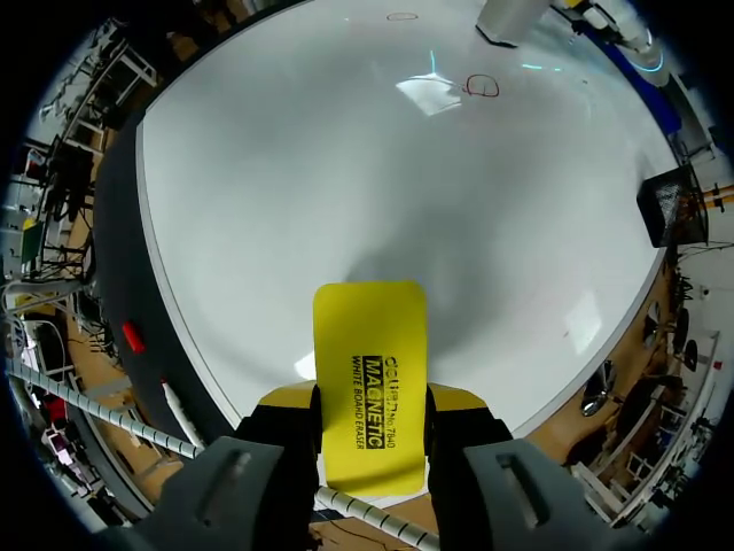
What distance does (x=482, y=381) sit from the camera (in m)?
0.149

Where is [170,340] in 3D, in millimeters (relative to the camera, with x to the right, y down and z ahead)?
(-196, 57, 167)

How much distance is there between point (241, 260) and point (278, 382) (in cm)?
9.3

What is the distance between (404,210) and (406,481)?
0.153m

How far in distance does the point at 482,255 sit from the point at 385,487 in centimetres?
14.6

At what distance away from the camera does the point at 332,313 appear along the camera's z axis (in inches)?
3.79

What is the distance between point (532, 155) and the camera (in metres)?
0.146

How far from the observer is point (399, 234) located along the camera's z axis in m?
0.151

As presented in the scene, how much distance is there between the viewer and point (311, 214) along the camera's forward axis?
154 millimetres

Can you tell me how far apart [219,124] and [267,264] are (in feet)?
0.512

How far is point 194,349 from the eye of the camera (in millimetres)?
160

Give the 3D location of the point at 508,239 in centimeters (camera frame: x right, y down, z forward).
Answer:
(9.4, -2.9, 14.8)

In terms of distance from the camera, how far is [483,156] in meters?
0.148

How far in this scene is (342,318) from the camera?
96mm

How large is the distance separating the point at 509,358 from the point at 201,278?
0.244 meters

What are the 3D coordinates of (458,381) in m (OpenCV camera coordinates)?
(0.059, 0.070, 0.150)

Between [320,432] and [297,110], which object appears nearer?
[320,432]

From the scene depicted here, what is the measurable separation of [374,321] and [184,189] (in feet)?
0.696

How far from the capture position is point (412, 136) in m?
0.151

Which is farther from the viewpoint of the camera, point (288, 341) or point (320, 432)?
point (288, 341)

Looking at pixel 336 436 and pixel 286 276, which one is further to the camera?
pixel 286 276
